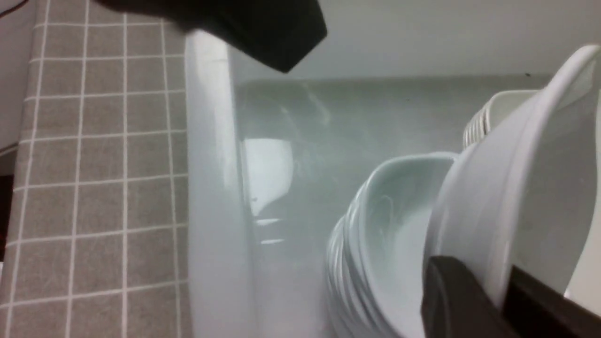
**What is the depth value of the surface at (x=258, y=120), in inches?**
It's about 16.8 inches away.

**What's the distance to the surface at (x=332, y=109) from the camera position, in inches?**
Roughly 17.8 inches from the viewpoint.

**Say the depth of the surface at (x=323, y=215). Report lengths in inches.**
15.3 inches from the camera.

